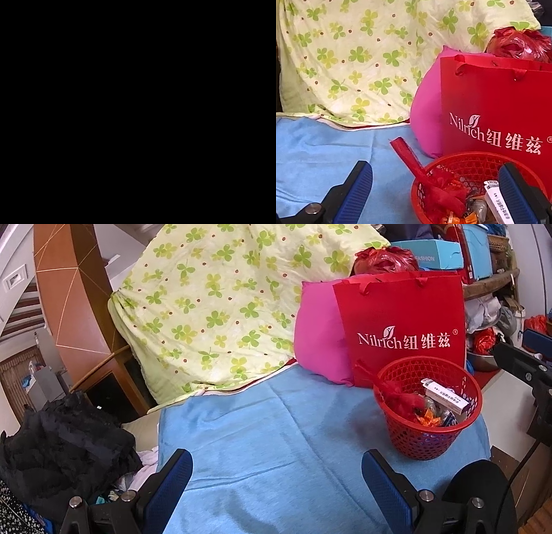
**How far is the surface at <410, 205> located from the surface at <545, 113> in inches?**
around 14.6 inches

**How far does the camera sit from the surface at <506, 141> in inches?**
around 17.1 inches

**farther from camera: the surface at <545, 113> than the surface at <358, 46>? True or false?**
false

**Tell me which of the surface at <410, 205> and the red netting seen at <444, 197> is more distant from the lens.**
the surface at <410, 205>

